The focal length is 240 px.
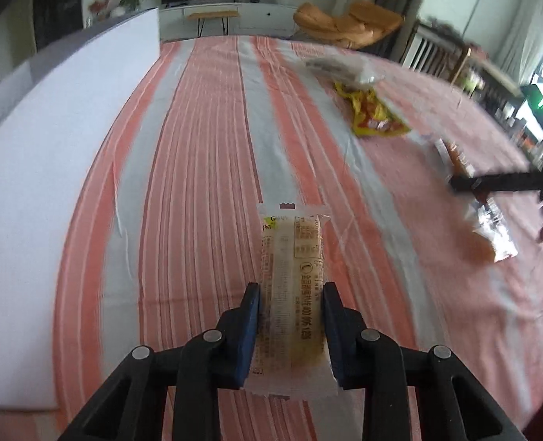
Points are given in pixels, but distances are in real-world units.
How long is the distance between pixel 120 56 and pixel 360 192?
0.978ft

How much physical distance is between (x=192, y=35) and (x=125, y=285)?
260.7 centimetres

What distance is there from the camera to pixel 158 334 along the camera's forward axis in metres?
0.113

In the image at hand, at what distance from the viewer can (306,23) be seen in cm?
130.2

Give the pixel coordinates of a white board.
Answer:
(52, 147)

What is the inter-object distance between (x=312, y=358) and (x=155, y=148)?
0.653 ft

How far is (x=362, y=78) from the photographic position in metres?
0.269

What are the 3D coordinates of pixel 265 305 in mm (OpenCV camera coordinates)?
(-3, 41, 113)

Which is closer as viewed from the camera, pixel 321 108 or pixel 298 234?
pixel 298 234

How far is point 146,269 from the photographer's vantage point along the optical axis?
0.133 metres

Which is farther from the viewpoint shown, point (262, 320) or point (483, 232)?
point (483, 232)

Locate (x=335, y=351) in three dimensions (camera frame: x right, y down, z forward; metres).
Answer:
(0.022, 0.047, 0.075)

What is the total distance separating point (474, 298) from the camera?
141 mm

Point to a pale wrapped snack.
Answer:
(293, 272)

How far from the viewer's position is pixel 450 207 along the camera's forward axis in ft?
0.639

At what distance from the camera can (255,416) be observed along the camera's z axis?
9.4 centimetres

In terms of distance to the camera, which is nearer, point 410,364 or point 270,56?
point 410,364

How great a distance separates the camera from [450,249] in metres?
0.166

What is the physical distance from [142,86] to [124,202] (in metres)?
0.210
